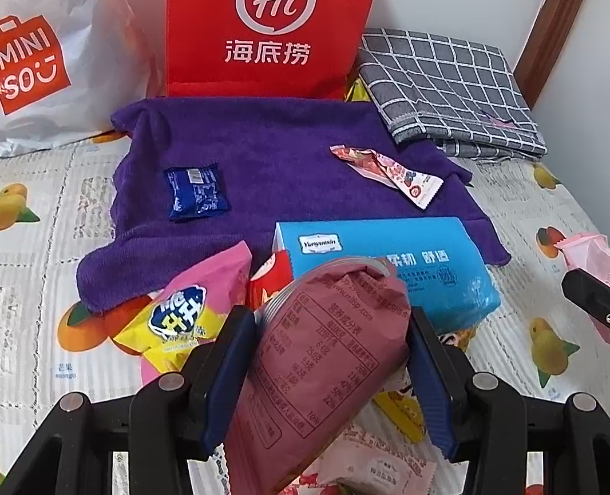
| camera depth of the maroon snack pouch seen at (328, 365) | 9.1 cm. |
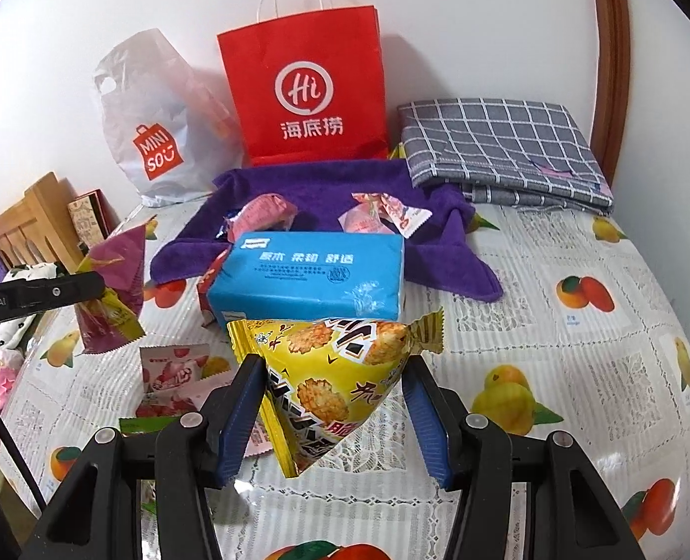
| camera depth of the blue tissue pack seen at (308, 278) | 22.8 cm. |
